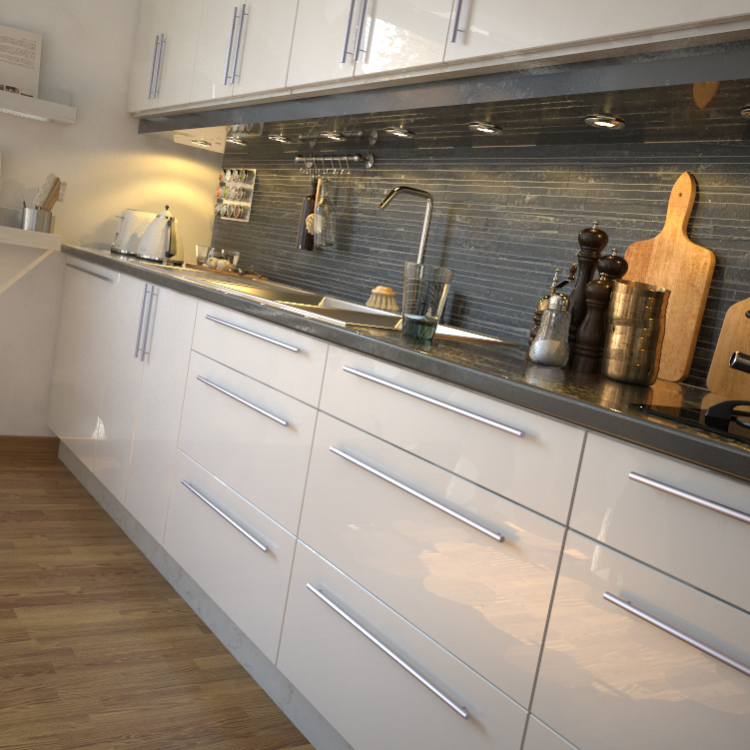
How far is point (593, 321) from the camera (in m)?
1.608
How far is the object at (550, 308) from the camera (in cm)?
168.6
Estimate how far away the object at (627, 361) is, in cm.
158.1
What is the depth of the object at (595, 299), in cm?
171.7
